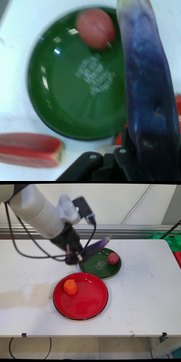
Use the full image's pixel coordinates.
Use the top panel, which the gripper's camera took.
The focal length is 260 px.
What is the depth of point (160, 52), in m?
0.159
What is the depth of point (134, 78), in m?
0.156
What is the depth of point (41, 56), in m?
0.461
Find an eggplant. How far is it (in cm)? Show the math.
Position in the image: (149, 92)
Edges: (126, 90), (172, 85)
Span in pixels = √((172 - 126)² + (90 - 85)²) = 46 px
Real span ≈ 2.8 cm
Distance from the camera = focal length · real span / span in pixels = 260 · 2.8 / 46 = 15.8 cm
